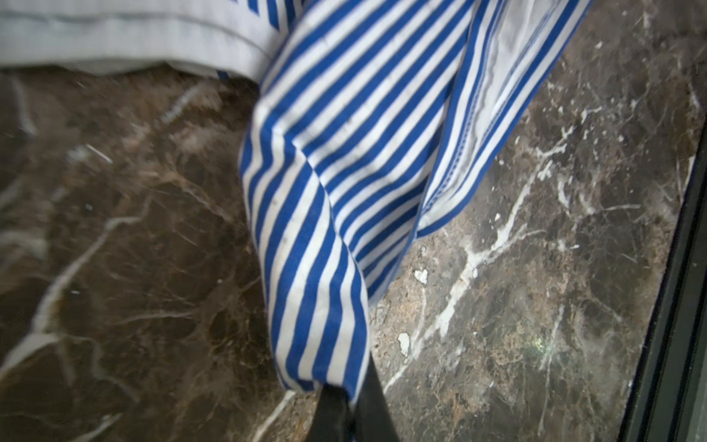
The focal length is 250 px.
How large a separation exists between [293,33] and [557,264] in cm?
22.0

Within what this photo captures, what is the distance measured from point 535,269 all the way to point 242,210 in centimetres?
20.1

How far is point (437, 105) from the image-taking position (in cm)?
11.2

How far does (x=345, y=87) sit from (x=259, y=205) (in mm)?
55

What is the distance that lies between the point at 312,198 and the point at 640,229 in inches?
11.37

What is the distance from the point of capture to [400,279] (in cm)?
15.3

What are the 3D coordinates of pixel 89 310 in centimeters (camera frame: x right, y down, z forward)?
(-12.1, 3.9, 11.4)

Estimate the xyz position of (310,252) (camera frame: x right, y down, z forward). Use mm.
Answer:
(-14, 10, 84)

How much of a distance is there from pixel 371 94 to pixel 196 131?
98 mm

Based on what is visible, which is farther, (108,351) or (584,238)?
(584,238)

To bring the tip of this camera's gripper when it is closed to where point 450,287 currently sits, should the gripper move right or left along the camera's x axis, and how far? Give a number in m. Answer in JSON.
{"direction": "right", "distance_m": 0.065}

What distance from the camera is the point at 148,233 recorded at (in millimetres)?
124

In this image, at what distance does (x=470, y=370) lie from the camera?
157 millimetres

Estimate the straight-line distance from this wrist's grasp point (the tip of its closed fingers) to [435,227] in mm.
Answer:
70

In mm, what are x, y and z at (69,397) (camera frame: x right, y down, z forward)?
(-125, 73, 109)

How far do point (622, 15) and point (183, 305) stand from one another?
42.9cm

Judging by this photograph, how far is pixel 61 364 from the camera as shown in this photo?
110mm

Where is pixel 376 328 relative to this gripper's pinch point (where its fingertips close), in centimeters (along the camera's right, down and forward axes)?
(1.5, 0.9, 5.0)

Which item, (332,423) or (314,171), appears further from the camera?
(314,171)

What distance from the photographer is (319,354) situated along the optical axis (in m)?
0.076

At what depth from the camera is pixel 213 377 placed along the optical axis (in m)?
0.123

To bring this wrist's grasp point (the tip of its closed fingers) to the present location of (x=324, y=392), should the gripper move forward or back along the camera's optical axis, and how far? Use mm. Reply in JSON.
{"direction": "back", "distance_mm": 23}

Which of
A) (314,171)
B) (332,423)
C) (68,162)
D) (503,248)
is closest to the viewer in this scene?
(332,423)

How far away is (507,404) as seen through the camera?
161mm

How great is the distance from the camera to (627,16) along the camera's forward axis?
240 millimetres

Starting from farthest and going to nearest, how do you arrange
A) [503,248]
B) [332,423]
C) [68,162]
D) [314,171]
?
1. [503,248]
2. [68,162]
3. [314,171]
4. [332,423]
